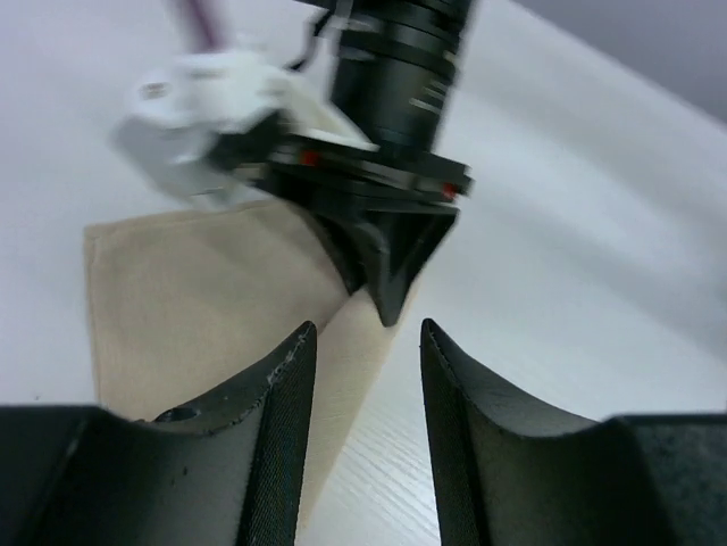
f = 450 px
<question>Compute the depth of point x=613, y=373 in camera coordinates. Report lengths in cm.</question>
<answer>Approximately 30.6 centimetres</answer>
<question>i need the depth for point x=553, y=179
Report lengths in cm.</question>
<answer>Approximately 38.6 centimetres</answer>
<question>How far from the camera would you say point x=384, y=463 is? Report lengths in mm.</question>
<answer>Approximately 249 millimetres</answer>
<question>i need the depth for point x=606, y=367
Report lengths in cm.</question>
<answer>Approximately 30.7 centimetres</answer>
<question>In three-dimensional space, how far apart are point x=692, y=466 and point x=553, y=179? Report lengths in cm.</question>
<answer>Approximately 39.2 centimetres</answer>
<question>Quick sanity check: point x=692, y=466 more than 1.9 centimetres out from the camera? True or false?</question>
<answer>True</answer>
